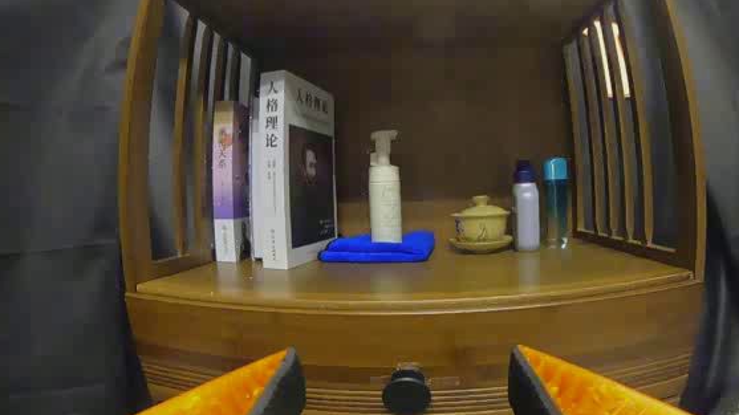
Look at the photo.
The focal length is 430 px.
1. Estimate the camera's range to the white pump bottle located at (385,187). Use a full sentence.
In this image, the depth of the white pump bottle located at (385,187) is roughly 0.592 metres.
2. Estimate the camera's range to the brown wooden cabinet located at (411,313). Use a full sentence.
In this image, the depth of the brown wooden cabinet located at (411,313) is roughly 0.341 metres.
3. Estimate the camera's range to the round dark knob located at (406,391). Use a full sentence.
In this image, the depth of the round dark knob located at (406,391) is roughly 0.303 metres.
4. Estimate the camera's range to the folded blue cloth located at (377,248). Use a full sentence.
In this image, the depth of the folded blue cloth located at (377,248) is roughly 0.541 metres.
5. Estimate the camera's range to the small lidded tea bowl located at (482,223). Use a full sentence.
In this image, the depth of the small lidded tea bowl located at (482,223) is roughly 0.557 metres.
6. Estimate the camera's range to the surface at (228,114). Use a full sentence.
In this image, the depth of the surface at (228,114) is roughly 0.545 metres.
